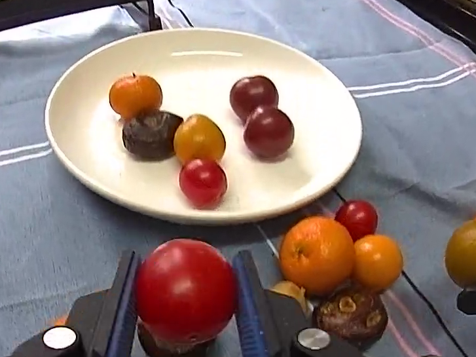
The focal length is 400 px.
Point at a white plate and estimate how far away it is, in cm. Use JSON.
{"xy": [256, 54], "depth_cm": 39.8}
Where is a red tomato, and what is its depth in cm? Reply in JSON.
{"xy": [186, 290], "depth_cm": 10.0}
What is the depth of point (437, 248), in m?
0.24
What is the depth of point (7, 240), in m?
0.25
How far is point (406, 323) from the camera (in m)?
0.20
